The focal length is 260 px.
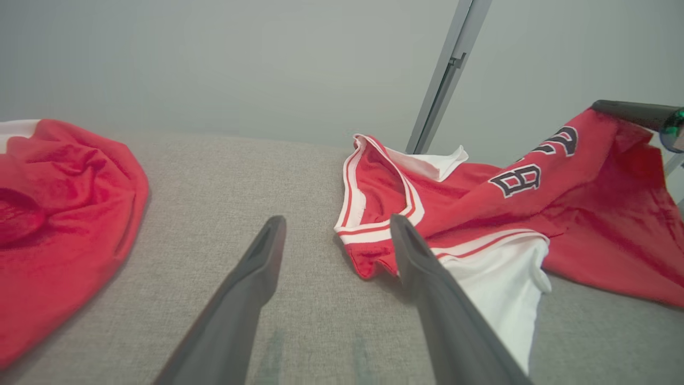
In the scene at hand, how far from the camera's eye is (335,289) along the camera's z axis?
17.8cm

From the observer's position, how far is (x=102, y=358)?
0.121 meters

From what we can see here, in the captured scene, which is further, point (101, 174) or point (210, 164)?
point (210, 164)

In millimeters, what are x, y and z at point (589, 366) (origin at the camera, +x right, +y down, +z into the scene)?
(171, 113, 172)

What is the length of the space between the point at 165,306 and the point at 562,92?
0.948 meters

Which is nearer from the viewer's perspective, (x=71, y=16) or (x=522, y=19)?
(x=71, y=16)

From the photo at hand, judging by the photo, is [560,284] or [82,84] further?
[82,84]

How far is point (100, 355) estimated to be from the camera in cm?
12.2

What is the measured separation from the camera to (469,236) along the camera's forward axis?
225 millimetres

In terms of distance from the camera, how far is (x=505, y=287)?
191 mm

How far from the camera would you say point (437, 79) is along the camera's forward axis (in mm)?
622

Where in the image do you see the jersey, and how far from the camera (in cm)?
(588, 213), 27.7 cm

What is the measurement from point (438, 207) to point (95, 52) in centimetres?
64.8

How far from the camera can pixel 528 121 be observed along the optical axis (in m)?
0.721

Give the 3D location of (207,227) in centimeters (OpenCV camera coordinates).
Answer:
(-10.4, 1.8, 19.9)

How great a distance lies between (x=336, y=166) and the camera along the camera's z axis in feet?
1.048

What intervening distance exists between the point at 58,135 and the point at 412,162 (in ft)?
1.107

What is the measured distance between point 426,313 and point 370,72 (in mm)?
605
